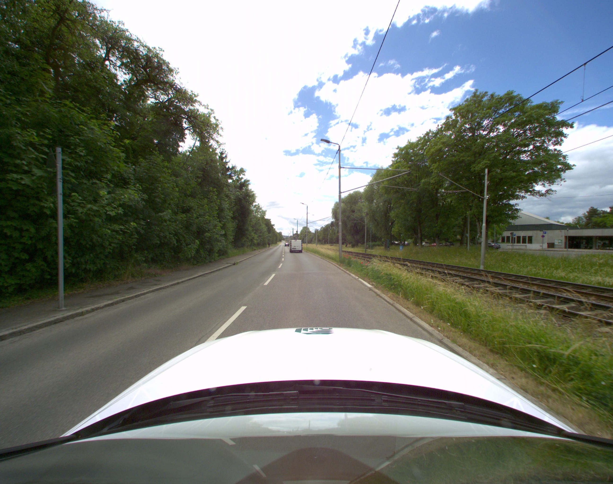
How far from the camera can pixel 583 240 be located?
49.2 metres

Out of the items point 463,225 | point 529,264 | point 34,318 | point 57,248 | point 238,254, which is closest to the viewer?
point 34,318

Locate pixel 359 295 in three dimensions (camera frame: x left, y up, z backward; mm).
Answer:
(-1401, -1541, -6540)

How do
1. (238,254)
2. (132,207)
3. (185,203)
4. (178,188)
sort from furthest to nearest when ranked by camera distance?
1. (238,254)
2. (185,203)
3. (178,188)
4. (132,207)

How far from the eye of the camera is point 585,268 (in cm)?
1333

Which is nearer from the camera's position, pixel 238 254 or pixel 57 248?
pixel 57 248

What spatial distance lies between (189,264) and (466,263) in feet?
71.2

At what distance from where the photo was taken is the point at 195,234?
14.8m

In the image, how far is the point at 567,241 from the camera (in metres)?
49.8

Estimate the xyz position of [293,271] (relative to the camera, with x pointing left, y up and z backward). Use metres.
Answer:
(0.92, -1.64, -12.30)

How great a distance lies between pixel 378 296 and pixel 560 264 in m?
16.5

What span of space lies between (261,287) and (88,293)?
196 inches

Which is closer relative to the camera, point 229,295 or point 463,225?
point 229,295

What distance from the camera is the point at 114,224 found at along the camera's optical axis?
8.45 meters

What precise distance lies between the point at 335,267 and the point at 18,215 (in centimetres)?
1212

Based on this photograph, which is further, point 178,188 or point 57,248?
point 178,188

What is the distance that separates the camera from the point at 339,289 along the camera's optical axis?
737 cm

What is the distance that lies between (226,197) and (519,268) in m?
25.1

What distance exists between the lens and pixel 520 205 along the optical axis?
21.8 metres

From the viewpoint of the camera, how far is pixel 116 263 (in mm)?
8684

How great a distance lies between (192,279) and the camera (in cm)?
1016

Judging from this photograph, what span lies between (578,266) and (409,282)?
1556 cm

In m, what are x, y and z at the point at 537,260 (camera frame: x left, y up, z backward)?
(-16.46, -1.40, -16.64)
